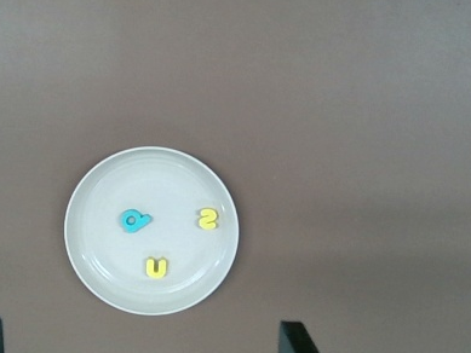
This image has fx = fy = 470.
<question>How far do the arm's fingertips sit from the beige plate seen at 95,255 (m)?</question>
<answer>The gap is 0.401 meters.</answer>
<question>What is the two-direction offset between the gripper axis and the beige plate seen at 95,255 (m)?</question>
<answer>Shift 0.081 meters to the left and 0.096 meters down.</answer>
